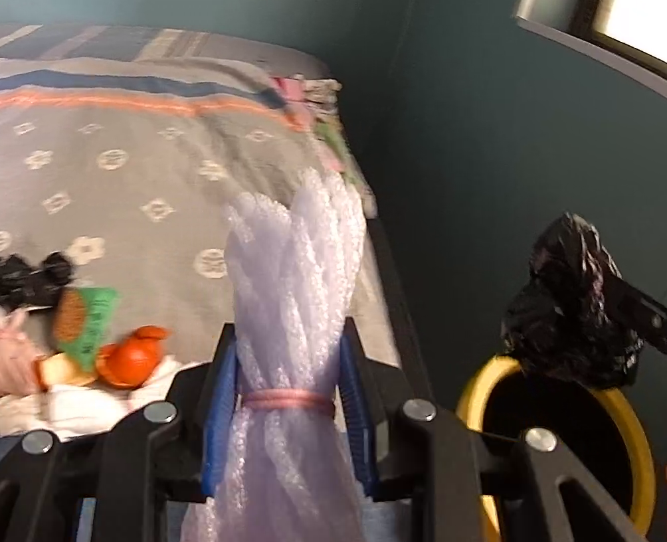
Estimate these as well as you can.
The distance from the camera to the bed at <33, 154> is 50.3 cm.
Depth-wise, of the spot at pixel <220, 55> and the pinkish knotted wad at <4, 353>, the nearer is the pinkish knotted wad at <4, 353>.
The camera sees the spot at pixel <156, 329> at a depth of 34.8 cm.
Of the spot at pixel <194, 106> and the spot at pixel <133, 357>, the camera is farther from the spot at pixel <194, 106>.
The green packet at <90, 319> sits 30.8 cm from the camera.
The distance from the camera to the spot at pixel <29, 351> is 27.9 cm.
